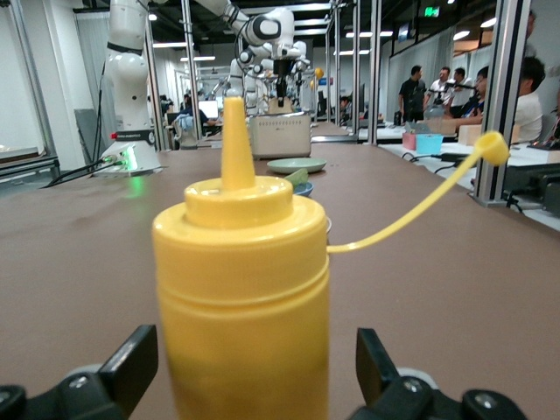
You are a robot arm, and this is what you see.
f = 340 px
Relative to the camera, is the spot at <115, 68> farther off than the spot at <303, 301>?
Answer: Yes
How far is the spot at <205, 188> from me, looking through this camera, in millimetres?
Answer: ~109 millimetres
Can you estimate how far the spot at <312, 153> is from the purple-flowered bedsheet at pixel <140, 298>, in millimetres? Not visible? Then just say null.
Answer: null
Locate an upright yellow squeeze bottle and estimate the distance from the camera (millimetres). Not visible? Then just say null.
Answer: <240, 288>, 96 millimetres
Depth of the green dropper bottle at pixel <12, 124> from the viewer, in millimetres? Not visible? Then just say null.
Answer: null
